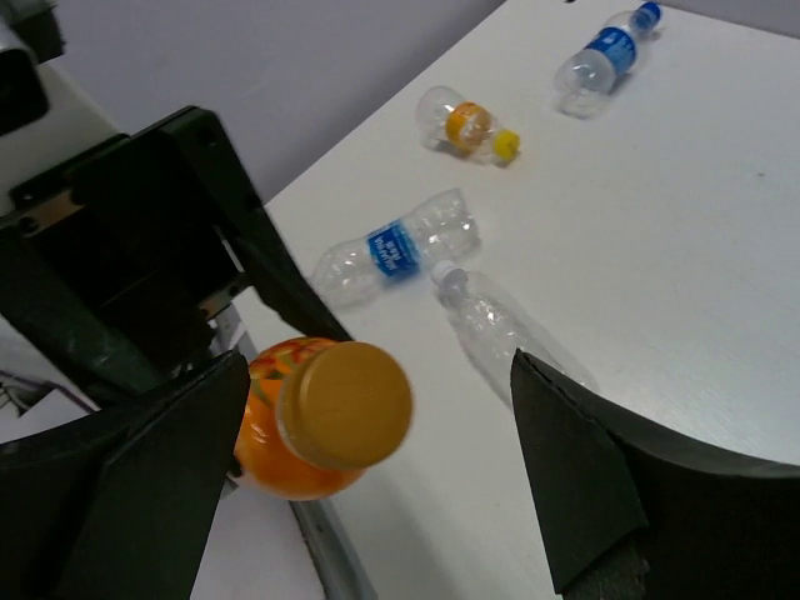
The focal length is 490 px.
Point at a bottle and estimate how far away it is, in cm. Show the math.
Pixel: (448, 119)
Edge pixels: (460, 151), (475, 103)
Size in pixels = √((475 - 460)² + (151 - 103)²) = 50 px
Real size ≈ 6.0 cm
Depth = focal length · real size / size in pixels = 490 · 6.0 / 50 = 58.8 cm
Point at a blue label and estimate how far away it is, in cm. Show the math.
Pixel: (393, 250)
Edge pixels: (382, 229), (403, 272)
Size in pixels = √((403 - 382)² + (272 - 229)²) = 48 px
Real size ≈ 5.7 cm
Depth = focal length · real size / size in pixels = 490 · 5.7 / 48 = 58.2 cm
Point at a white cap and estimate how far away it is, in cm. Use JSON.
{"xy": [443, 268], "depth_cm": 57.5}
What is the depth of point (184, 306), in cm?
20.3
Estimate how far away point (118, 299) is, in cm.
19.1
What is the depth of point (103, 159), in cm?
18.0
